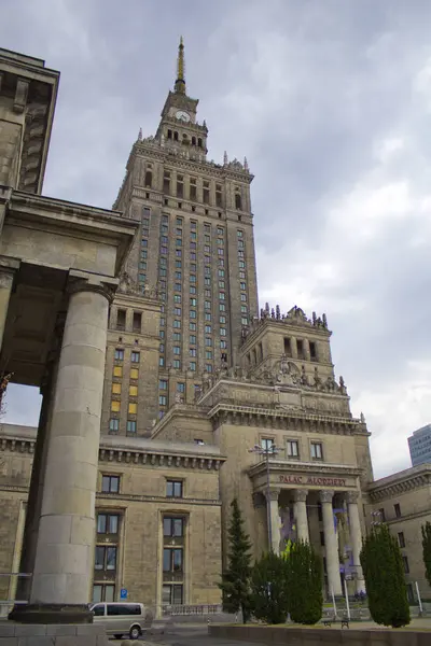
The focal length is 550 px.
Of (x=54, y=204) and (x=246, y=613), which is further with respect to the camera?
(x=246, y=613)

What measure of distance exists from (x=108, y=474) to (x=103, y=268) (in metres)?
34.2

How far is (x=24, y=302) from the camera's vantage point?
23.0 m

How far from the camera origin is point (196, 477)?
54469 mm

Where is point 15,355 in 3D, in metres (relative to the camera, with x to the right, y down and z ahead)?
(-9.46, 1.56, 26.23)

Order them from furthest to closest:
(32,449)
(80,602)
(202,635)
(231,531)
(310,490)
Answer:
(310,490) → (32,449) → (231,531) → (202,635) → (80,602)

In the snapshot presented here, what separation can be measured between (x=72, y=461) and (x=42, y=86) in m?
14.9

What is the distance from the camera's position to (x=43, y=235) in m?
20.8

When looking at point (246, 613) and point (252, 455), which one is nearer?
point (246, 613)

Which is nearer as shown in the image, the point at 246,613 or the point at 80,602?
the point at 80,602

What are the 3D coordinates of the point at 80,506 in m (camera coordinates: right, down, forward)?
(-4.19, 5.70, 17.19)

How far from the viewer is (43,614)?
15.5m

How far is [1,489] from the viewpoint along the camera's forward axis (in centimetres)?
4625

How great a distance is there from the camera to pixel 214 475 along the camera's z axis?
182 ft

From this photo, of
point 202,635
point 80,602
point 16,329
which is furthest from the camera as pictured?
point 202,635

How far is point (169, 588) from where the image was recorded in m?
49.8

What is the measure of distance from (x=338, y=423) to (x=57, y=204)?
55887mm

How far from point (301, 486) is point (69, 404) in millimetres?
45010

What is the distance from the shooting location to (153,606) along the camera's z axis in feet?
157

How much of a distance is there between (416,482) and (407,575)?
10.5 meters

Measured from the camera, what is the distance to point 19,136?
21.9 metres

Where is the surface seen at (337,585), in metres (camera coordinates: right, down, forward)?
(12.25, 26.29, 55.53)

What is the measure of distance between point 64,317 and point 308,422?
165 feet
